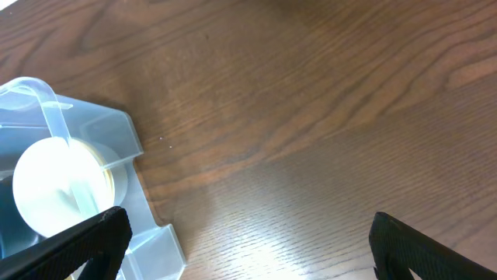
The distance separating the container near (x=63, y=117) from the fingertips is 0.203 m.
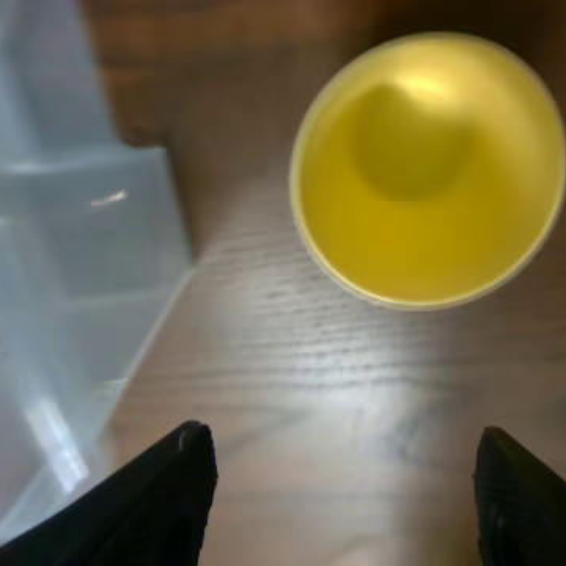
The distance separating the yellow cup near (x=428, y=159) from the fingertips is 0.156 m.
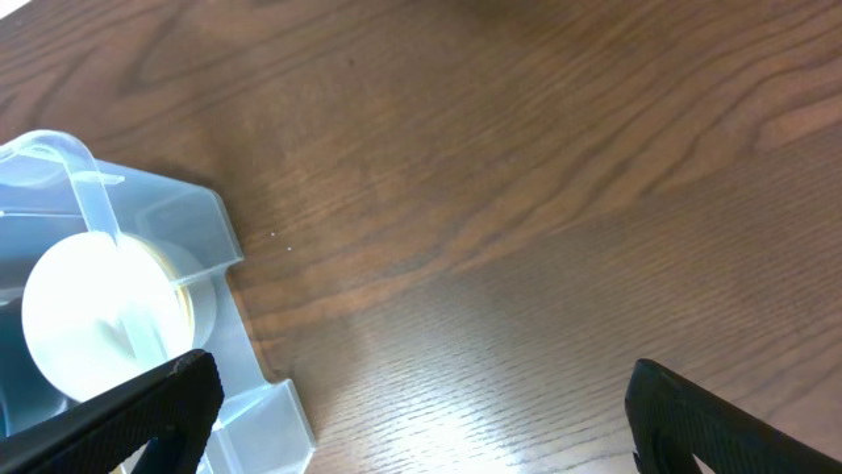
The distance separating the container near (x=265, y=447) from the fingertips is 0.310 m.
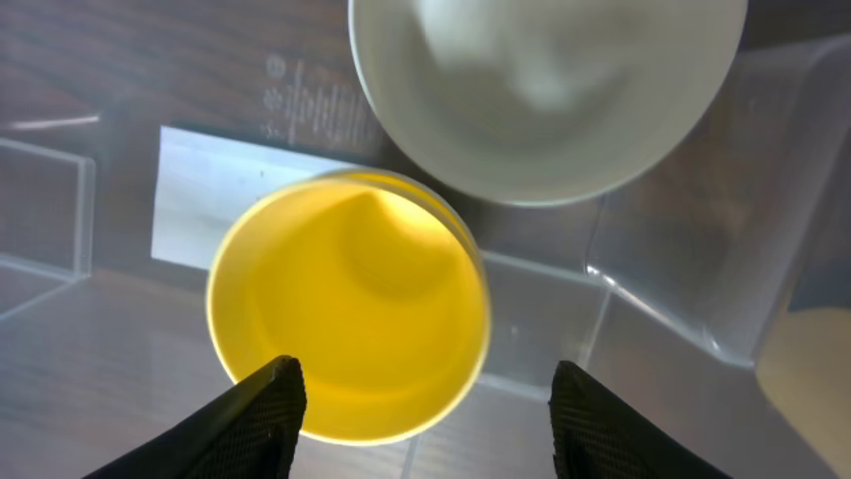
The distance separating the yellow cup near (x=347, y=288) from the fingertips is 0.117 m.
